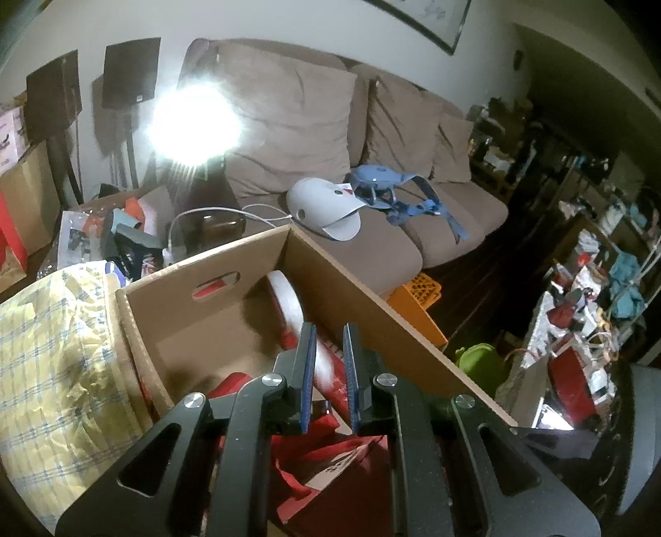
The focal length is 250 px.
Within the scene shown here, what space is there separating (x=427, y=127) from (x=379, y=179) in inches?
24.62

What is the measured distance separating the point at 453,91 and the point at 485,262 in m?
1.39

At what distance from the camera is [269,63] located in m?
0.60

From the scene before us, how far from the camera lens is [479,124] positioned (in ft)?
6.26

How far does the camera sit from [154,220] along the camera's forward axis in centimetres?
55.0

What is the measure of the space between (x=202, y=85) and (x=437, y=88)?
63.30 inches

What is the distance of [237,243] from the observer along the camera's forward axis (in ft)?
0.94

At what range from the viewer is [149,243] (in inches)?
18.63

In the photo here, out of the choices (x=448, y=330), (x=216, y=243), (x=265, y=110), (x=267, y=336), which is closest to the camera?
(x=267, y=336)

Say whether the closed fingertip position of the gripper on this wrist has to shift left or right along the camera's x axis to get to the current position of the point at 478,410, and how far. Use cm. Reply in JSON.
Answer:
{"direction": "right", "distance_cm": 4.6}

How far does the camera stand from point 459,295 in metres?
1.30

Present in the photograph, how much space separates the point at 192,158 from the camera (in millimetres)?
407

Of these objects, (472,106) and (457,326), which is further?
(472,106)

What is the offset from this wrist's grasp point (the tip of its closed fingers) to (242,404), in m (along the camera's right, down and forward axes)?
(-0.025, 0.006, -0.067)

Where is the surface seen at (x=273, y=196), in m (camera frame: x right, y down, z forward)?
(-0.168, -0.209, 0.746)

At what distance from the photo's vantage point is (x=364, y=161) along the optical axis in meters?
1.05

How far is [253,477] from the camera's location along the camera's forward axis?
40 millimetres

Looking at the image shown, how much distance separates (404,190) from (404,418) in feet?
3.52

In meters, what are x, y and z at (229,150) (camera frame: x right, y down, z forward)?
(-0.280, -0.323, 0.629)

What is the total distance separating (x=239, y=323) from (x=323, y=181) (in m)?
0.50

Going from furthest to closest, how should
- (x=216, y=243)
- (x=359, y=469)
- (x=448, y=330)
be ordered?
(x=448, y=330), (x=216, y=243), (x=359, y=469)

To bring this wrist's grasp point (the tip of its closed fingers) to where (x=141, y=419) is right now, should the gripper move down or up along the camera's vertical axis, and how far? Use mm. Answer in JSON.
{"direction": "down", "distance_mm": 97}

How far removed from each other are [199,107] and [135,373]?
18.37 inches

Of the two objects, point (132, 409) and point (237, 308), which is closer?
point (132, 409)

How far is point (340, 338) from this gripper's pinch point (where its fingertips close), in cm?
20.9

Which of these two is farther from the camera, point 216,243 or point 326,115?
point 326,115

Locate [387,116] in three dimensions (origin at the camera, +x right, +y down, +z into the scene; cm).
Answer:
(26.5, -66.9, 98.6)
